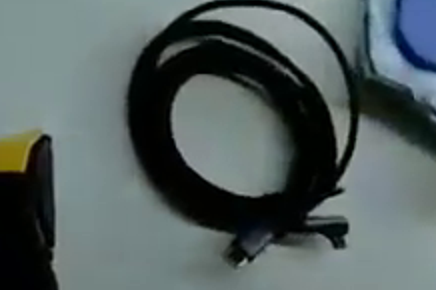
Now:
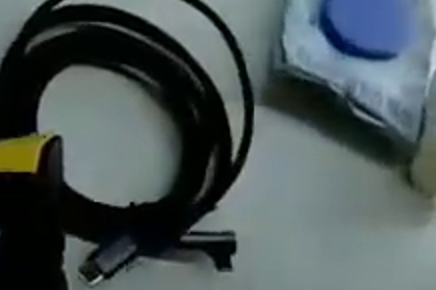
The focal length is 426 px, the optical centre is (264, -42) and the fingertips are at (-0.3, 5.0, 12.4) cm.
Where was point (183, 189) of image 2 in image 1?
[297, 181]
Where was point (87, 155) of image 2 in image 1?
[211, 152]
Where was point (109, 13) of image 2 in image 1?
[224, 28]
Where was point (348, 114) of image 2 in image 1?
[425, 118]
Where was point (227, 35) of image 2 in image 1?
[336, 49]
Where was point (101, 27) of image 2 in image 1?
[218, 40]
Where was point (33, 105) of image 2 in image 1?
[166, 109]
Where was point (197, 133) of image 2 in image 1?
[306, 133]
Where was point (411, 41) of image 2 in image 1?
out of view
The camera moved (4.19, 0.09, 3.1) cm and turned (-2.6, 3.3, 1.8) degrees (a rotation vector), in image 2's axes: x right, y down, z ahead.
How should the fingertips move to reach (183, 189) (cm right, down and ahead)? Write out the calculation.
Same point in image 1: (297, 181)
Lens distortion: too large to triangulate
Estimated depth ~ 15.0 cm
Right of the camera ~ -3.3 cm
Down from the camera ~ 9.2 cm
Offset = (right, down, depth) - fingertips = (-3.3, 9.2, 15.0) - (-0.3, 5.0, 12.4) = (-3.0, 4.2, 2.6) cm
Between the fingers? no
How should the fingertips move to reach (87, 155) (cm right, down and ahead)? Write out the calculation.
Same point in image 1: (211, 152)
Lens distortion: too large to triangulate
Estimated depth ~ 15.0 cm
Right of the camera ~ -7.3 cm
Down from the camera ~ 8.1 cm
Offset = (right, down, depth) - fingertips = (-7.3, 8.1, 15.0) - (-0.3, 5.0, 12.4) = (-7.0, 3.1, 2.6) cm
Between the fingers? no
